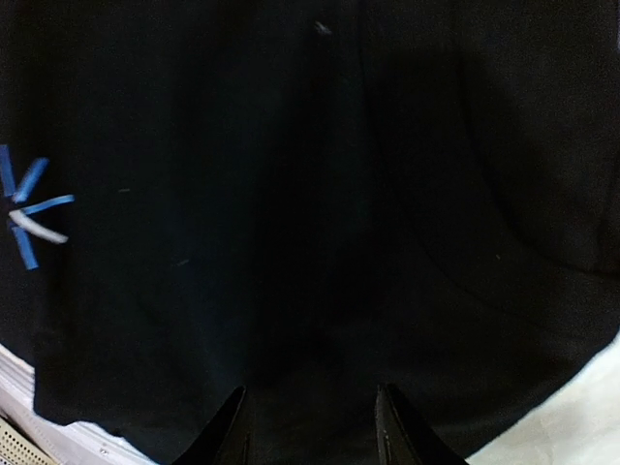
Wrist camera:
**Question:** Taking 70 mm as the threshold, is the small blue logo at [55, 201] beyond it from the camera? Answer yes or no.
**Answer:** yes

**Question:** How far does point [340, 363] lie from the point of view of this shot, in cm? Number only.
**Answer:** 11.2

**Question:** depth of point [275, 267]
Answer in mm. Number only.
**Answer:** 101

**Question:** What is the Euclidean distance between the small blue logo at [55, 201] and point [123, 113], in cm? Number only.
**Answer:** 5.1

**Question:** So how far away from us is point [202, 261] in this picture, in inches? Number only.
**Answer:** 4.1

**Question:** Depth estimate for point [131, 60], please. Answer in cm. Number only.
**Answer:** 8.0

